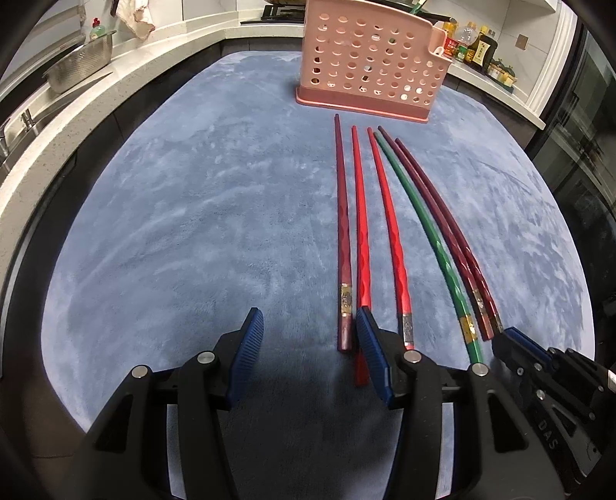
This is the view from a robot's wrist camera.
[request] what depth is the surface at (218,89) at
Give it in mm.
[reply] 273 millimetres
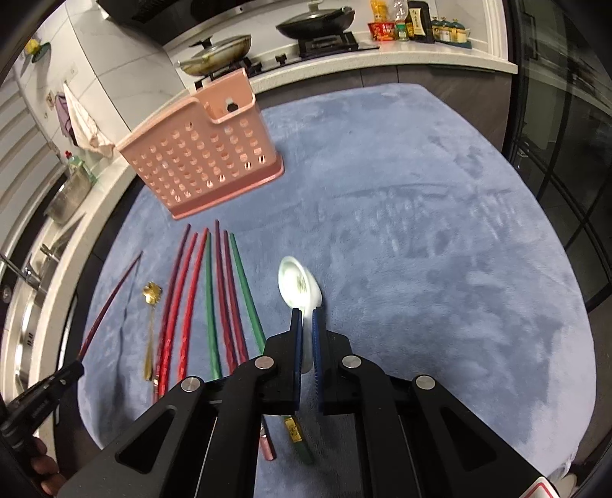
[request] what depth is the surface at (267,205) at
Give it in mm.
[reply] 276 millimetres
